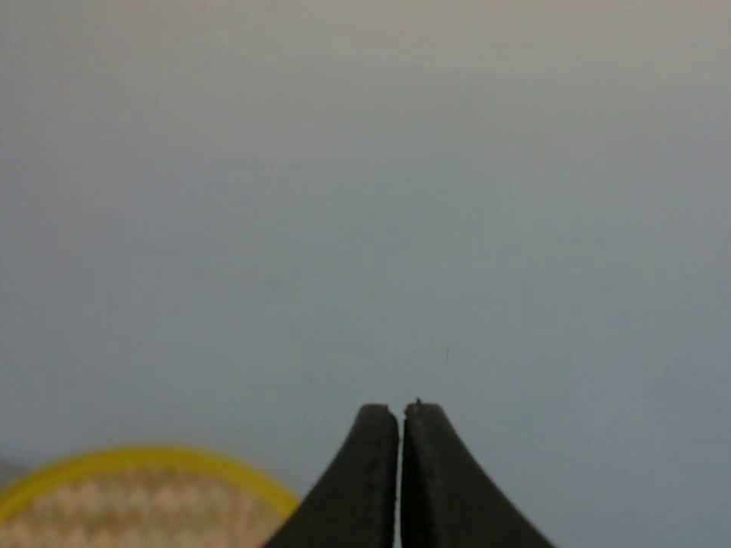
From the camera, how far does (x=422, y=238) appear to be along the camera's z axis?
518 millimetres

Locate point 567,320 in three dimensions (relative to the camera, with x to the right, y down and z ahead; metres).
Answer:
(0.158, 0.036, 0.533)

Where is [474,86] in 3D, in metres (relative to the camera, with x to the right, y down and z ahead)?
(0.076, -0.132, 0.484)

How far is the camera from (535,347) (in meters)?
0.542

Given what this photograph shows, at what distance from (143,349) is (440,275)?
24.5 centimetres

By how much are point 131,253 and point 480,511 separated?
494 millimetres

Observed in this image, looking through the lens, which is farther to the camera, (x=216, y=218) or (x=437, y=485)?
(x=216, y=218)

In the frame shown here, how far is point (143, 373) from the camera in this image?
0.565 m

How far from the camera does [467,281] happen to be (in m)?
0.527

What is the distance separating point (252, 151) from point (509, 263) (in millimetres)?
209

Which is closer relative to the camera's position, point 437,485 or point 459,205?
point 437,485

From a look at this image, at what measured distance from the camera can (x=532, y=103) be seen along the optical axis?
0.485 meters

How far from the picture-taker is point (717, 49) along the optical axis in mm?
465

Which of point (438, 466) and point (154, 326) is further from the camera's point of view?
point (154, 326)

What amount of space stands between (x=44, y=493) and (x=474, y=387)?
1.065 feet

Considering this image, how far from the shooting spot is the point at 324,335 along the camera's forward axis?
547mm

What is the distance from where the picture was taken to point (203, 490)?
53.3 cm

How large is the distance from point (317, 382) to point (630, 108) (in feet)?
1.034

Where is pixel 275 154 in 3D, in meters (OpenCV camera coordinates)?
(-0.066, -0.087, 0.506)

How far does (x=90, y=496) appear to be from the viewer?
0.497 m

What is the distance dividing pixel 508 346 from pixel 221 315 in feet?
0.747
